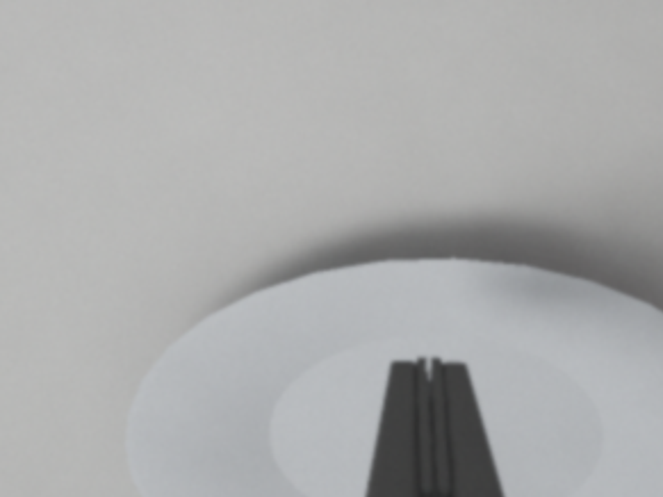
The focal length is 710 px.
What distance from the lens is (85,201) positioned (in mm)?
176

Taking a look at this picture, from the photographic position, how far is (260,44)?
0.469 ft

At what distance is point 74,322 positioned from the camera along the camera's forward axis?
0.205 m

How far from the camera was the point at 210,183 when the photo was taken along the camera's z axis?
0.552 ft

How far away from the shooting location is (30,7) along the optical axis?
14.3 centimetres

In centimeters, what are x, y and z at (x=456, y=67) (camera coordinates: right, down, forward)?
(2.6, -3.8, 14.2)

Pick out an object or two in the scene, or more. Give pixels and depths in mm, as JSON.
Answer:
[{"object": "plate", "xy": [554, 388], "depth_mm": 199}]

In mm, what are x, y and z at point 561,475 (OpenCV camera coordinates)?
(73, 71, 226)

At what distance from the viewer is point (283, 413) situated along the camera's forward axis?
0.218 m

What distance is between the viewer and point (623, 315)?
0.162 m

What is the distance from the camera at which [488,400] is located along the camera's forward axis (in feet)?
0.673
